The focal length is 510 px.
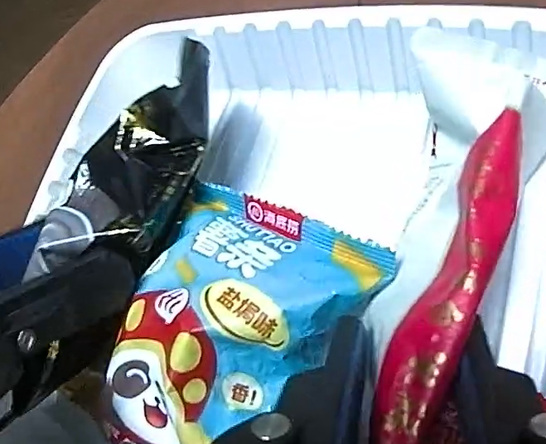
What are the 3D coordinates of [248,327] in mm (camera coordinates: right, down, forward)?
(-7, 28, 136)

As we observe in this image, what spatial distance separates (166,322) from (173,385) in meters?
0.02

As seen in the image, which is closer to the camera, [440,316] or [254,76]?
[440,316]

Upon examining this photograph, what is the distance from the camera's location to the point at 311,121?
0.646 ft

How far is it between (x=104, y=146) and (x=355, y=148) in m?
0.09

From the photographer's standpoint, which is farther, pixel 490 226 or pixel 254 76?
pixel 254 76

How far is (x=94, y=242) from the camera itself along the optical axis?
6.40 inches

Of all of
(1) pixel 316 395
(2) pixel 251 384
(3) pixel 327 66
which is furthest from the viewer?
(3) pixel 327 66

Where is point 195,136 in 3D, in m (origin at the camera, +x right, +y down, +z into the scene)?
(-0.028, -0.030, 0.178)

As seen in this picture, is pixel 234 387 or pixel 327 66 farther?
pixel 327 66

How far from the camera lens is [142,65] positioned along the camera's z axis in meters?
0.22

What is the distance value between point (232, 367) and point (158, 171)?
73 mm

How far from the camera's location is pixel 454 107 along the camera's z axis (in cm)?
13.5

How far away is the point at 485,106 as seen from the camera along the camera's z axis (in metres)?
0.13

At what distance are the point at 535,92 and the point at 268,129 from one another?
11.0 centimetres

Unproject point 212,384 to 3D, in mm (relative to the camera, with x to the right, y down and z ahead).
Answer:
(-18, 45, 136)

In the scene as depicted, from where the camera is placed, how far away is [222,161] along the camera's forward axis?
0.21m

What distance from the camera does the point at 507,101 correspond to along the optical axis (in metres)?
0.12

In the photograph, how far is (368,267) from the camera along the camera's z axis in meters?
0.14

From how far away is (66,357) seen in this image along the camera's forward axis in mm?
155

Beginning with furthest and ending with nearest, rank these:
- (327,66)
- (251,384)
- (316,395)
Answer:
1. (327,66)
2. (251,384)
3. (316,395)

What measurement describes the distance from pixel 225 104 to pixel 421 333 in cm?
15.0

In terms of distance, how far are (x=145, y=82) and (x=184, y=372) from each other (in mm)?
140
